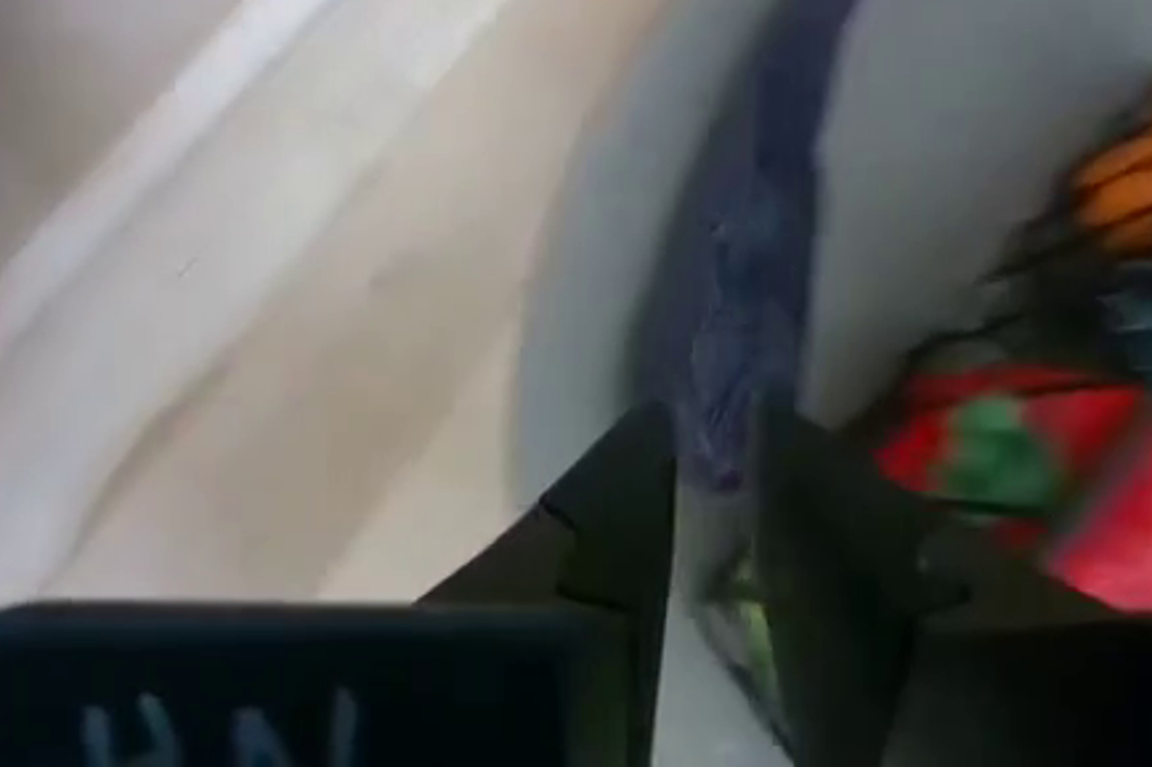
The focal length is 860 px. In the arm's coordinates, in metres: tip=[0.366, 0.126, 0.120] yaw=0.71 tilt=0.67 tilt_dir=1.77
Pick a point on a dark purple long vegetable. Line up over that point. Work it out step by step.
Dark purple long vegetable: pixel (733, 290)
Where the gripper would land: (514, 469)
Gap right in the image: about 0.053 m
Gap up in the image: about 0.046 m
Image right, in the arm's axes = (cos(yaw), sin(yaw)) = (cos(0.71), sin(0.71)) = (0.758, 0.652)
Image up, in the arm's axes = (-sin(yaw), cos(yaw)) = (-0.652, 0.758)
Move = gap right * image right + gap up * image up = 0.053 * (0.758, 0.652) + 0.046 * (-0.652, 0.758) = (0.010, 0.069) m
Goal = tip + move = (0.366, 0.126) + (0.010, 0.069) = (0.376, 0.195) m
Length of the move = sqrt(0.010^2 + 0.069^2) = 0.070 m
Lined up already (within 0.02 m)? 0.070 >= 0.02, so no
